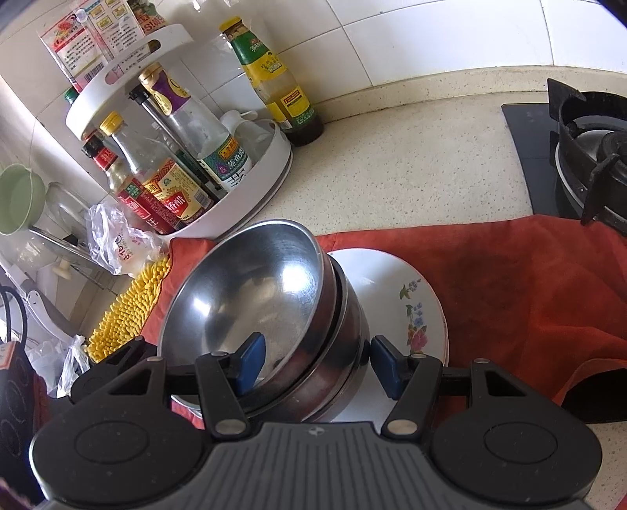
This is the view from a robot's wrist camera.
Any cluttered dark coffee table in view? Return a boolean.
False
What's the depth of the point at x=386, y=102 in this frame?
43.4 centimetres
Find a white bottle rack and give the pixel.
x=251, y=188
Do you have the top steel bowl in sight? Return a boolean.
True
What's the distance from my viewpoint to the point at x=165, y=89?
27.8 centimetres
